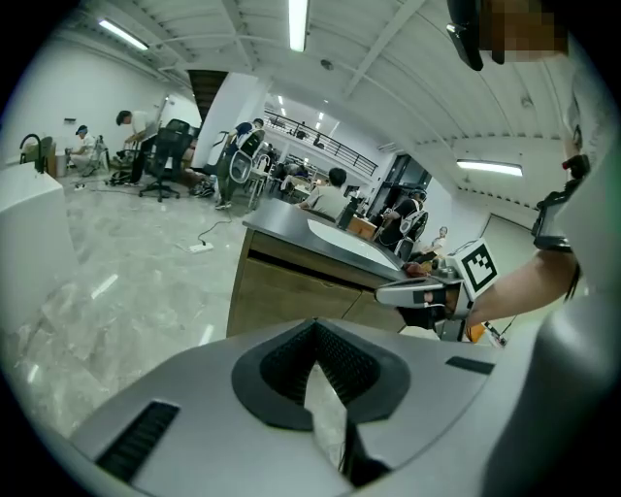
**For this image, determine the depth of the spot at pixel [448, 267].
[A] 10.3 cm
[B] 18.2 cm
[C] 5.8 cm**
B

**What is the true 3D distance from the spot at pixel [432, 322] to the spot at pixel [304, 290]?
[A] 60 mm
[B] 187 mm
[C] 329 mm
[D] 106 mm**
C

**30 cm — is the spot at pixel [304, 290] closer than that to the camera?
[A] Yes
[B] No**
B

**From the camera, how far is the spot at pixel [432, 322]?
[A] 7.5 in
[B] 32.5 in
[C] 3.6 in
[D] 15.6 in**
A

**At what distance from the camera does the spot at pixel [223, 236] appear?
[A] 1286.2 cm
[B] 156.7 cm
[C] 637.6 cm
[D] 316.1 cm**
B

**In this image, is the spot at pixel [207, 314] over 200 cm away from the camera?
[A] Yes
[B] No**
B

